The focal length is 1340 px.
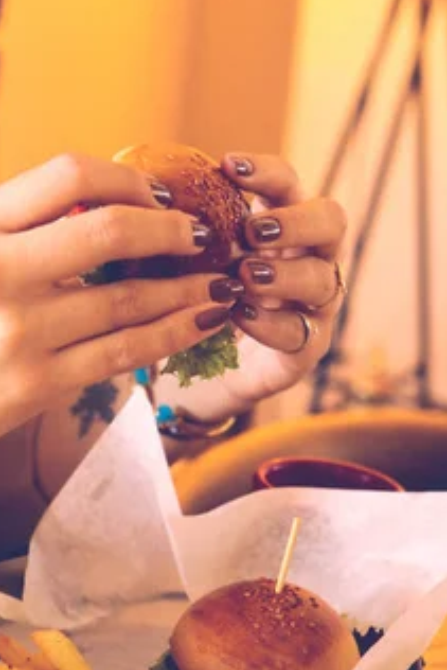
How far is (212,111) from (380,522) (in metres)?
2.03

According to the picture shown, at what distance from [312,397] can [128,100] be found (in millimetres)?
727

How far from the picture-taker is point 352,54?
8.62ft

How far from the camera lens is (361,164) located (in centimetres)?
270

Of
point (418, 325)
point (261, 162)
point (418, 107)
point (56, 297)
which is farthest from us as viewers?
point (418, 325)

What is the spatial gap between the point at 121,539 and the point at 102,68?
76.8 inches

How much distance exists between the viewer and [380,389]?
2.59 m

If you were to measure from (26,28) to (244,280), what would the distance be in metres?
1.83

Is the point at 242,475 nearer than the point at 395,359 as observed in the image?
Yes

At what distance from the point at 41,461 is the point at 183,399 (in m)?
0.15

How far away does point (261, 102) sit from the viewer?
267cm

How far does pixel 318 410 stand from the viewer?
2511 millimetres

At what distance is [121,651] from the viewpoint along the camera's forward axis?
81 cm

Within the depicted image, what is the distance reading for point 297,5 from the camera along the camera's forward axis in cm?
255

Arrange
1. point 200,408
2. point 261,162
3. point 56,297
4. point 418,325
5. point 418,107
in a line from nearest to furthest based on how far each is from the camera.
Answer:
1. point 56,297
2. point 261,162
3. point 200,408
4. point 418,107
5. point 418,325

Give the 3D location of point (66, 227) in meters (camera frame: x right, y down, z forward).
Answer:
(-0.08, -0.05, 0.68)

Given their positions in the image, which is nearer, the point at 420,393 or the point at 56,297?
the point at 56,297

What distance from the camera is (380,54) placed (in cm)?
236

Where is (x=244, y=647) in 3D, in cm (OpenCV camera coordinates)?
(1, 16, 70)

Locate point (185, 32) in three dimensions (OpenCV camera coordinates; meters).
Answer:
(-0.08, -0.63, 2.78)

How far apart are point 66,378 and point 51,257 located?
79mm

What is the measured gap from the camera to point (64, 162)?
0.68 meters

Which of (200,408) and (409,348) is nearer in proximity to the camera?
(200,408)
